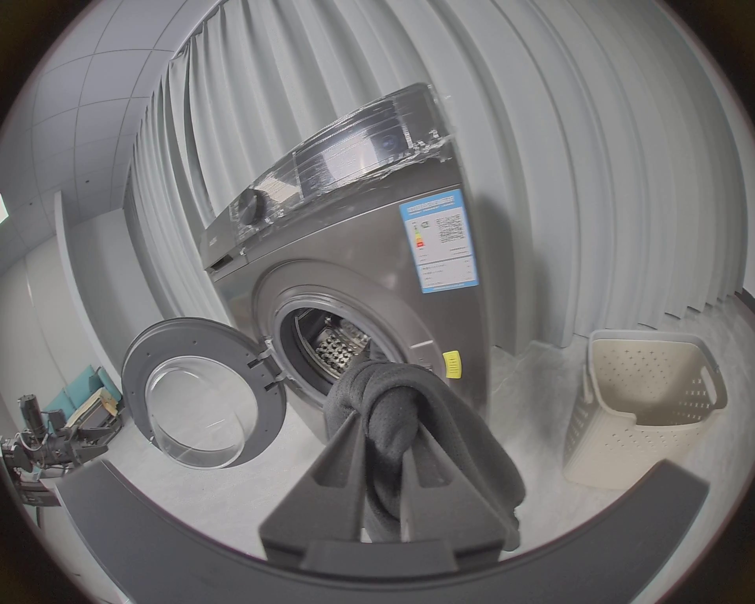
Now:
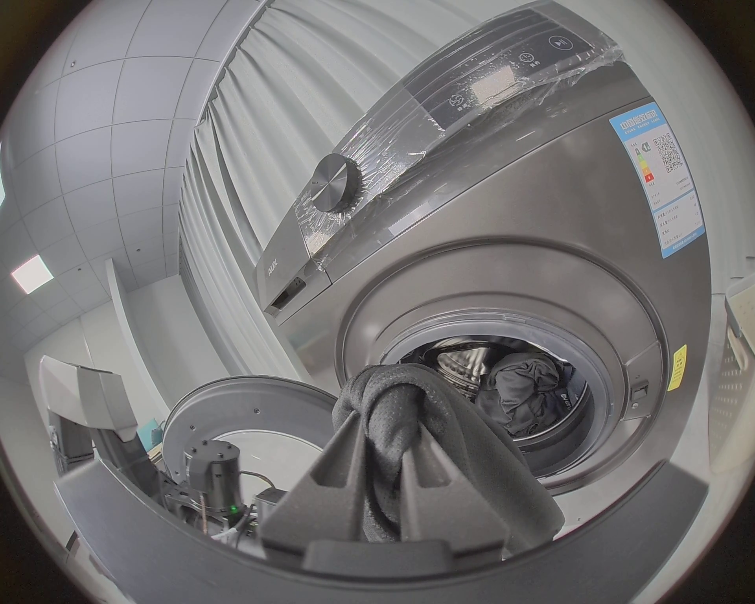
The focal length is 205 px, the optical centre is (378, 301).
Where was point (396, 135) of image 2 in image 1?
[285, 189]
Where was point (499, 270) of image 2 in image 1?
[330, 277]
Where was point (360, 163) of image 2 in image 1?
[267, 196]
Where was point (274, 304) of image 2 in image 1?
[212, 267]
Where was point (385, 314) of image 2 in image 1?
[278, 288]
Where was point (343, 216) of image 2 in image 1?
[255, 228]
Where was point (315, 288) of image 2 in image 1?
[238, 263]
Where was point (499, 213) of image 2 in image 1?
[328, 248]
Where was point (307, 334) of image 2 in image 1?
[233, 292]
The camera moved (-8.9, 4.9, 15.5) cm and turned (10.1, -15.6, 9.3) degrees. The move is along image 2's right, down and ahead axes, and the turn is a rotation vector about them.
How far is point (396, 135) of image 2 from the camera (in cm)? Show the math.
Same point in image 1: (285, 189)
Lens distortion: too large to triangulate
Depth ≈ 14.2 cm
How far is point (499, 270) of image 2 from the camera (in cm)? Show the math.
Same point in image 1: (330, 277)
Lens distortion: too large to triangulate
Depth ≈ 15.5 cm
